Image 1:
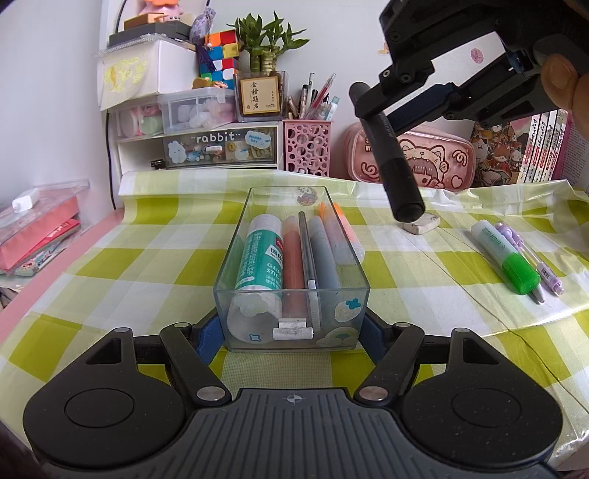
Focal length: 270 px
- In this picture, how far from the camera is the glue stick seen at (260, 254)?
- 16.9 centimeters.
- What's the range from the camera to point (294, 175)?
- 32.3 centimeters.
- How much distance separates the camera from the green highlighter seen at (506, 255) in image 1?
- 19.7 centimeters.
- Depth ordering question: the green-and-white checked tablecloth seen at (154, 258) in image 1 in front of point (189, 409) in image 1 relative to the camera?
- Nope.
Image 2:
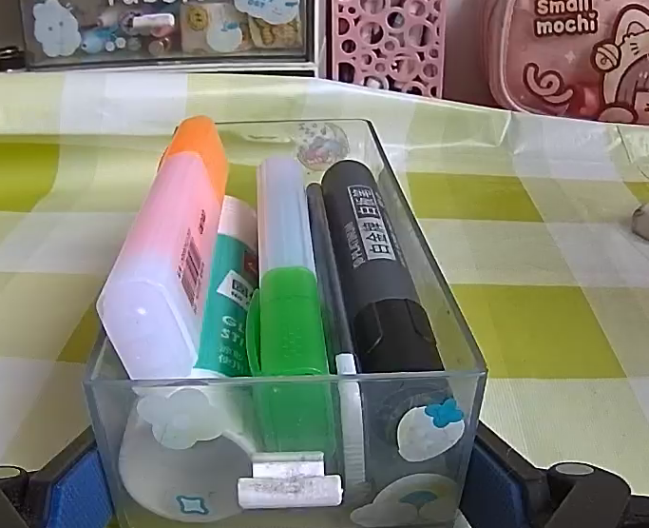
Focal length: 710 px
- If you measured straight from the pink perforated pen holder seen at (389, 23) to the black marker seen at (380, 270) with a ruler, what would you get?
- 28.4 centimeters.
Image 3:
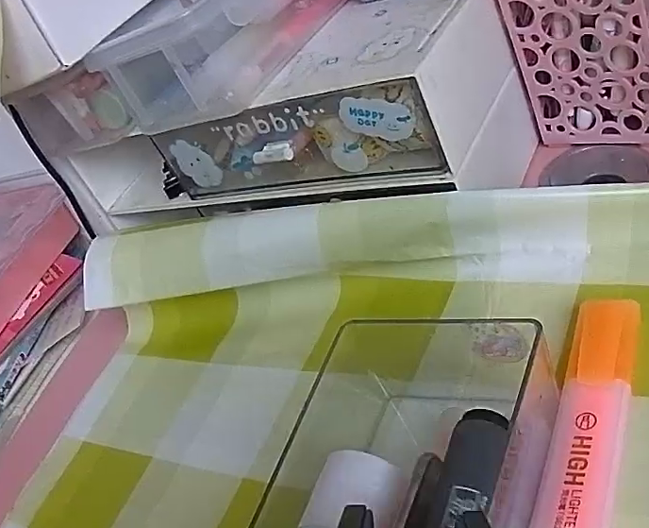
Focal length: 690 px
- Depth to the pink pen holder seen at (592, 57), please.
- 29.9 centimeters.
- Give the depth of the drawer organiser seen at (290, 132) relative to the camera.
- 29.3 centimeters.
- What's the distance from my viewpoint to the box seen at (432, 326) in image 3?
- 28.5 centimeters.
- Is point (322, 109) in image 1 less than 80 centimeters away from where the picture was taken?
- Yep.
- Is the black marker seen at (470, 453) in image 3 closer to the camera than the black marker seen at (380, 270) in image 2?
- Nope.
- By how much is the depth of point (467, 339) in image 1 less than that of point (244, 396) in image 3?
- 22.4 centimeters.
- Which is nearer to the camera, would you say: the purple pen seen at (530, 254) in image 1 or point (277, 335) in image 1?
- Point (277, 335) in image 1.
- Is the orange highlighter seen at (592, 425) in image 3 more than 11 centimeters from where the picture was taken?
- Yep.
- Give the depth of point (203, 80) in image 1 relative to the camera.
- 28.7 centimeters.
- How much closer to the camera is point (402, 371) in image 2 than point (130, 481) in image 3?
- 16.6 centimeters.
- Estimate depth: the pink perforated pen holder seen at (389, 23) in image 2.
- 40.4 centimeters.
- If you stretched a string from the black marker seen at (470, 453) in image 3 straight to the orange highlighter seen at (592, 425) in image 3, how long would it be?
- 4.5 centimeters.
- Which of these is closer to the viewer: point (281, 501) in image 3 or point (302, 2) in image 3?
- Point (281, 501) in image 3.
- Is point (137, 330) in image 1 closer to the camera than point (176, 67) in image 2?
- Yep.
